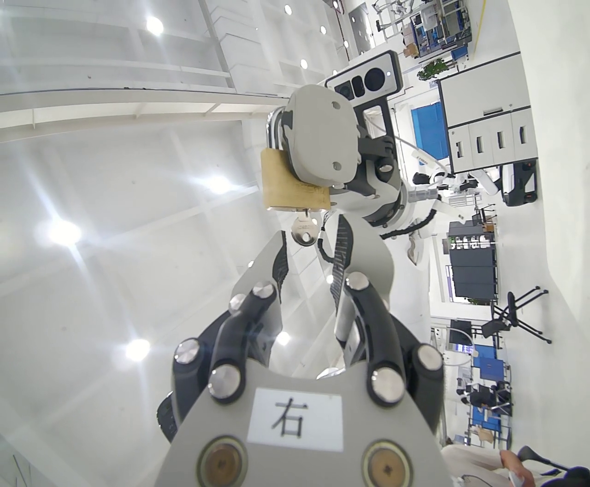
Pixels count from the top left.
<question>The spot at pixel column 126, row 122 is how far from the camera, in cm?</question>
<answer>roughly 274.2 centimeters</answer>
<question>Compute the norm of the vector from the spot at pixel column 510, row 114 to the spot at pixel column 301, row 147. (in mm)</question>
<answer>roughly 2019 millimeters</answer>
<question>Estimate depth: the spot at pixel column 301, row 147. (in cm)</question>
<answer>roughly 10.8 centimeters</answer>
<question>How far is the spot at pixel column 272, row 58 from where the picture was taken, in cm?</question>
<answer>roughly 427.1 centimeters</answer>
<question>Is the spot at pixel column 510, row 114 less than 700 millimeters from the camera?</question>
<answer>no</answer>
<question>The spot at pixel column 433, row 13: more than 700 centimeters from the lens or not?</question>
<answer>no</answer>
